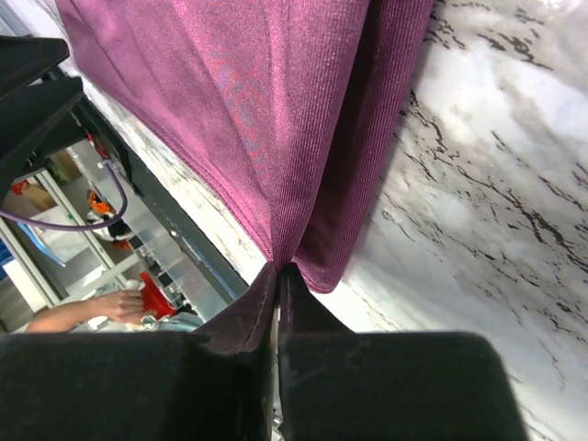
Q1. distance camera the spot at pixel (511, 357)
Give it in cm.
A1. 11.0 cm

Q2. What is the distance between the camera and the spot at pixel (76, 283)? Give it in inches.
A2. 84.6 in

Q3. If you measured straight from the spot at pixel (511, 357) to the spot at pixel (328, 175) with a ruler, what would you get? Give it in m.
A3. 0.080 m

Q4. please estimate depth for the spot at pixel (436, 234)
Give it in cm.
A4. 10.4 cm

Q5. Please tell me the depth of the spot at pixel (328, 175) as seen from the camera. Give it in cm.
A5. 11.6 cm

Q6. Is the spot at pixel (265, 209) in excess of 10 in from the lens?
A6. No

